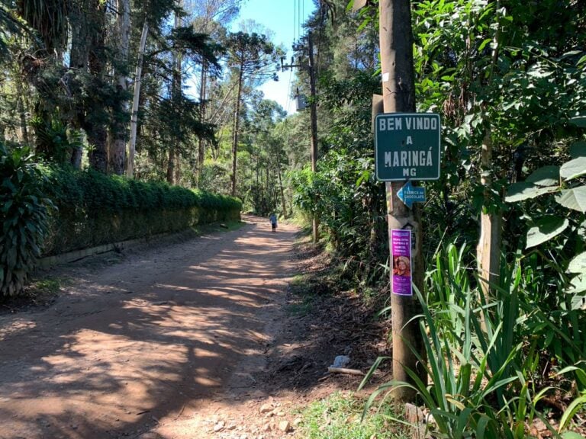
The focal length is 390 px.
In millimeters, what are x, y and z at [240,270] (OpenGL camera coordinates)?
(-1511, -1489, -11188)

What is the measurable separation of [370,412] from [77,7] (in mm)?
11646

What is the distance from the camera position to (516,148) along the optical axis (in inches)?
166

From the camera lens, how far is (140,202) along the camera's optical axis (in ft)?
46.6

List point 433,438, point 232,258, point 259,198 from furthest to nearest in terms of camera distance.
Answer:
1. point 259,198
2. point 232,258
3. point 433,438

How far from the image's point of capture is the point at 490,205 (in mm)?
2855

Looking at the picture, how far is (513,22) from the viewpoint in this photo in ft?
11.0

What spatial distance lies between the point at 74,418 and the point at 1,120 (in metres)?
16.7

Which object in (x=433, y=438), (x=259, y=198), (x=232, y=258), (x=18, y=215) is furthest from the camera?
(x=259, y=198)

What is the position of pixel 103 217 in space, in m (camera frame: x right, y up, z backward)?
(-5.57, 0.06, -11.38)

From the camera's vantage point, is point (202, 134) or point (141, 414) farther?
point (202, 134)

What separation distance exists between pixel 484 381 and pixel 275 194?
238 feet

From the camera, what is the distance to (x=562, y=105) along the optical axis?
8.95 ft

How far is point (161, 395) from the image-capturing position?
12.5 ft

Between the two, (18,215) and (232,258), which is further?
(232,258)

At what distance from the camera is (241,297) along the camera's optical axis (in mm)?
7969

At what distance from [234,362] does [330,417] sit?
75.0 inches

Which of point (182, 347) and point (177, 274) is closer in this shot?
point (182, 347)

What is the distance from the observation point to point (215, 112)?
42031 mm

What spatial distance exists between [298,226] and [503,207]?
32.2 meters

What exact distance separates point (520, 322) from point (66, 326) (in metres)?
5.88

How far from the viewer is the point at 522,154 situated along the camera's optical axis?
14.0 feet

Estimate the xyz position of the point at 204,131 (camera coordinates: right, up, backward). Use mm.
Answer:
(-4801, 4760, -20906)
